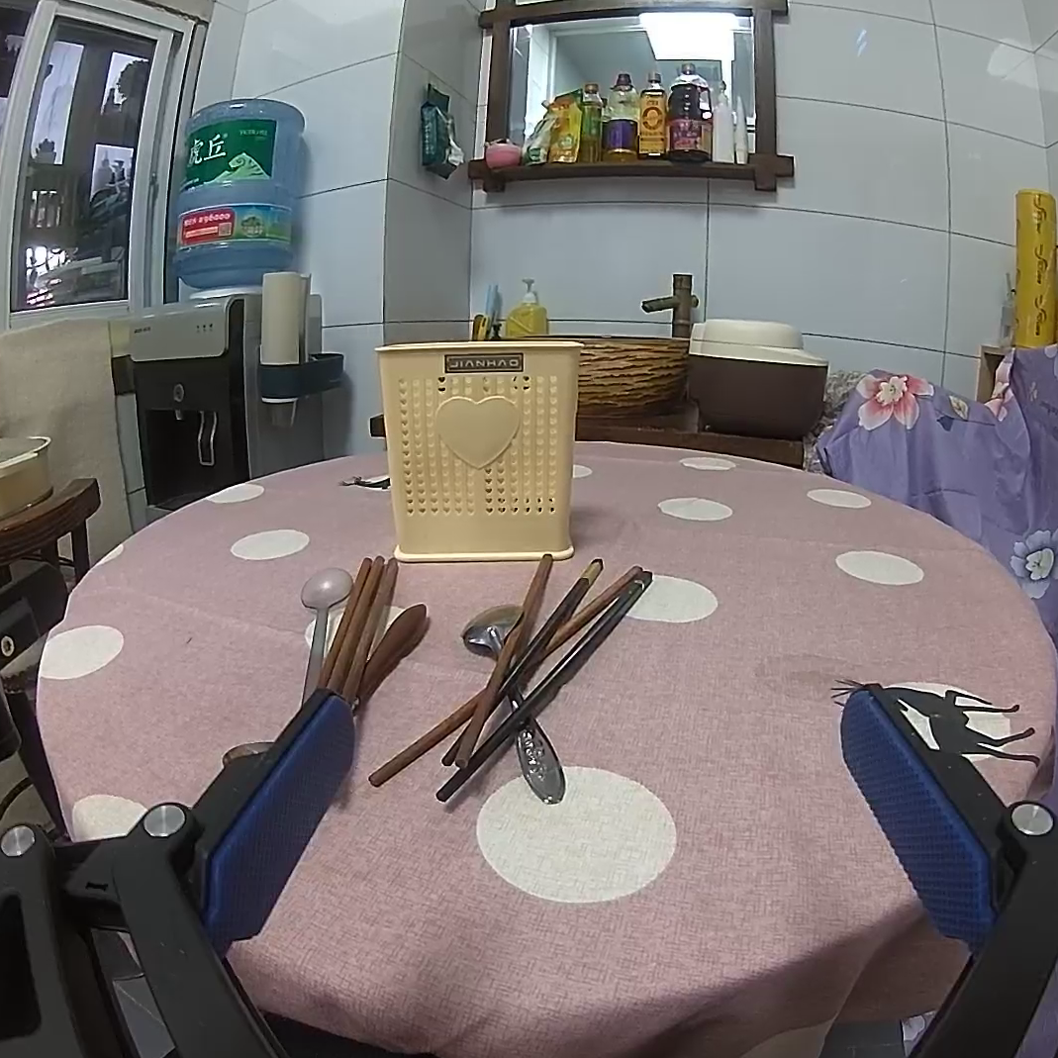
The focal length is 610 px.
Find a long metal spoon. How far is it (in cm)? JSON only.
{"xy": [487, 631], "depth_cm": 31.4}
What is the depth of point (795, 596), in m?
0.390
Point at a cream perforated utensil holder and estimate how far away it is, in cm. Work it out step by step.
Position in the image: (476, 417)
Opposite edges: (388, 454), (572, 448)
Apparent size = √((572 − 388)² + (454 − 448)²) = 184 px
True size ≈ 12.9 cm
Distance = focal length × true size ÷ apparent size = 610 × 12.9 ÷ 184 = 42.8 cm
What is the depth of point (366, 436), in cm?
118.4
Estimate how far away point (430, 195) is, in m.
1.183
